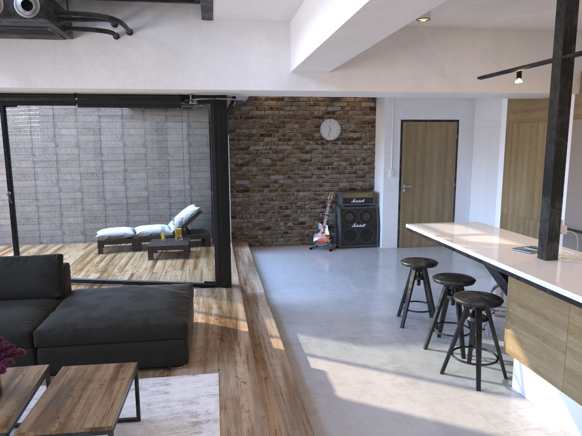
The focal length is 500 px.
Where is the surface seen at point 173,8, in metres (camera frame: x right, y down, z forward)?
(-1.05, -1.95, 4.50)

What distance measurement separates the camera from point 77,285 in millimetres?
5735

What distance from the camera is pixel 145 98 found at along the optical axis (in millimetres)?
5008

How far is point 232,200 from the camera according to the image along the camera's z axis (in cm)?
845

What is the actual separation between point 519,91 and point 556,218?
2044mm

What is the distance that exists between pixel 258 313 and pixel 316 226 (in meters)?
3.94

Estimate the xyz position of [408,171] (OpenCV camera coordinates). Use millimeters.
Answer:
(1951, -904, 8336)

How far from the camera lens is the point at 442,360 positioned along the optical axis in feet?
13.5

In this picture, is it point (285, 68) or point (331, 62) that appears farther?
point (285, 68)

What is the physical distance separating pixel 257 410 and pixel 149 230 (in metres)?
3.11

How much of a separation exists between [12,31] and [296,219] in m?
5.38

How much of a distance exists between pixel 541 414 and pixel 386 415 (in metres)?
1.02

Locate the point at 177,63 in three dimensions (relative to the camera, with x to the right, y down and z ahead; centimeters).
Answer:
(-103, -148, 458)

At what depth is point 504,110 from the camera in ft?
21.5

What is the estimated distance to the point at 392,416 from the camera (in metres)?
3.27

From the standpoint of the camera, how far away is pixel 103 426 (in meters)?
2.18

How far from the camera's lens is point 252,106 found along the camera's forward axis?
8256 millimetres

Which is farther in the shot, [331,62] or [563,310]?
[331,62]

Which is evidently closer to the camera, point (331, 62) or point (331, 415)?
point (331, 415)

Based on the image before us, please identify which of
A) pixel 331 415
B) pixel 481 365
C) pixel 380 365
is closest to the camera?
pixel 331 415

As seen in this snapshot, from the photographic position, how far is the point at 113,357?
3431 mm

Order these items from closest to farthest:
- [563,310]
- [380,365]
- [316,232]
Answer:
[563,310] → [380,365] → [316,232]

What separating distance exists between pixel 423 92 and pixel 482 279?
2.77 metres
